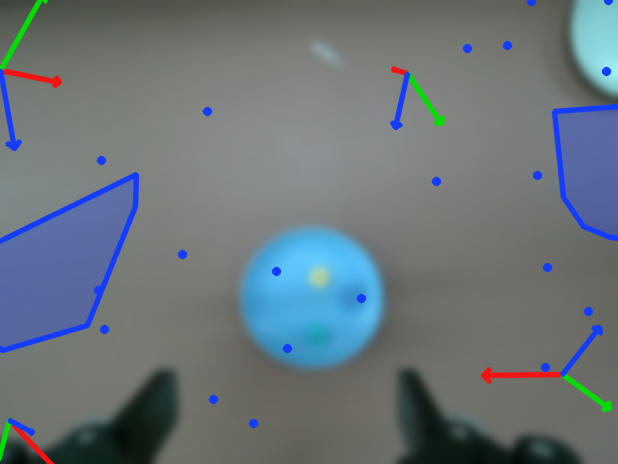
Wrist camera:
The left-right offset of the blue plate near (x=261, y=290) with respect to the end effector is 2.5 in to the left.
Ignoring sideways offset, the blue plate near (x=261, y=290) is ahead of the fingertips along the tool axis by 14.7 in.
